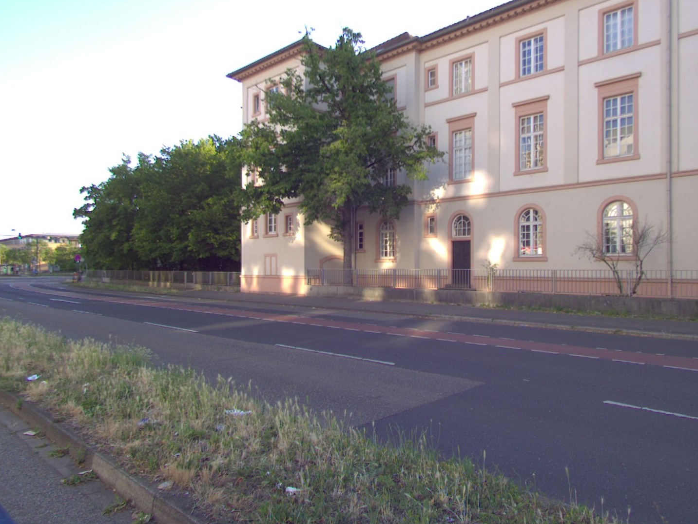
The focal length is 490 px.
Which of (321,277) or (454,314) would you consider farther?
(321,277)

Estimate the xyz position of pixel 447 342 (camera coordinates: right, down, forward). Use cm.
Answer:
(205, 163, 1012)

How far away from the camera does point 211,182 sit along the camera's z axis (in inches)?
1443

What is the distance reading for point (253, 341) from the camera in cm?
1024

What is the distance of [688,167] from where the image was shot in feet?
55.6

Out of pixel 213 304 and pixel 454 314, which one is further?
pixel 213 304

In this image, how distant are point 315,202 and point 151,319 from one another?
41.3ft

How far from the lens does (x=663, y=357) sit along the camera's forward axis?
8.37m

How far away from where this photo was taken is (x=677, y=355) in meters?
8.60

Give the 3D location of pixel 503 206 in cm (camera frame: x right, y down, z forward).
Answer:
(706, -245, 2188)

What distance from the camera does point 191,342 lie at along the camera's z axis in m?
10.2

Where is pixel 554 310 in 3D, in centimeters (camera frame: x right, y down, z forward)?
(688, 156, 1603)

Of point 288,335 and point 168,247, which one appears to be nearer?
point 288,335

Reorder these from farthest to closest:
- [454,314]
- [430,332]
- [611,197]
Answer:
[611,197] → [454,314] → [430,332]

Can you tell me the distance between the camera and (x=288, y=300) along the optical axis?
24.0 meters

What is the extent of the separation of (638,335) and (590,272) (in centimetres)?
833

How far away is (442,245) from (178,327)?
14691mm

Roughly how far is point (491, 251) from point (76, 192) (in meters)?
40.0

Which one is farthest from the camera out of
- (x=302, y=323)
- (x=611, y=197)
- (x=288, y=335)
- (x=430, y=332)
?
(x=611, y=197)

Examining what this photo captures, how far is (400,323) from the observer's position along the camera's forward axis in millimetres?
14801

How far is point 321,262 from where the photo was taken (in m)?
26.1

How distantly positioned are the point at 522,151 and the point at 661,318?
1053 centimetres

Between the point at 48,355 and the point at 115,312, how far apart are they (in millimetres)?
11865
